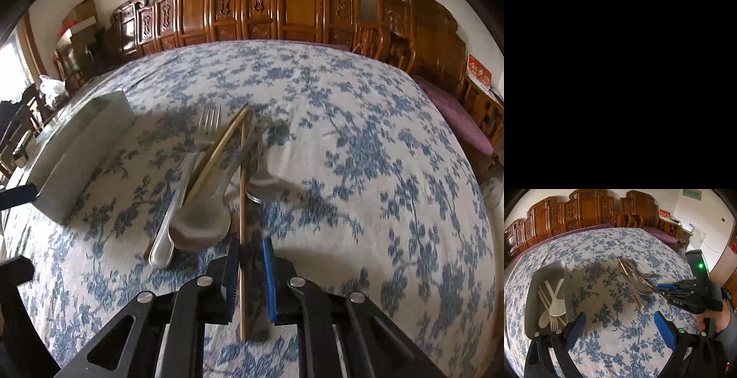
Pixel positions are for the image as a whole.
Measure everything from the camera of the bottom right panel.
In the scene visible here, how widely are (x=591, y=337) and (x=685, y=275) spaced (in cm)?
40.2

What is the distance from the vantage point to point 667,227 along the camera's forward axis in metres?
1.012

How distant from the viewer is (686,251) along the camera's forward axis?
133.4cm

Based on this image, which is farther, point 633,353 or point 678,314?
point 678,314

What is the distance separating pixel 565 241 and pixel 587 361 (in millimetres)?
572

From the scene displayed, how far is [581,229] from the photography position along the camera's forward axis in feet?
2.862

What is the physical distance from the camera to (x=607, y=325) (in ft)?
0.574

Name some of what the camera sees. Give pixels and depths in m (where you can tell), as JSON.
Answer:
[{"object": "grey metal tray", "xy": [533, 305]}, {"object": "blue floral cloth", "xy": [606, 247], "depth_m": 0.365}]

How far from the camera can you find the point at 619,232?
505 mm

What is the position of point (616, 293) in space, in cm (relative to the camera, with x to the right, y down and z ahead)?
(-0.8, 1.3, 22.5)

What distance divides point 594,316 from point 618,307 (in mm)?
59

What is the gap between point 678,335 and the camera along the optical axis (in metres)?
0.060

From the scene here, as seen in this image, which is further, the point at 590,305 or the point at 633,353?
the point at 590,305

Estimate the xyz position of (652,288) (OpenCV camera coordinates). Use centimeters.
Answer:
(9.1, 0.1, 24.4)

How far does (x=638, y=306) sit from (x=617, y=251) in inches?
9.81

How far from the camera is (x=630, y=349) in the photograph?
147mm

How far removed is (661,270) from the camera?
0.983ft

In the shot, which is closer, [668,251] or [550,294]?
[550,294]
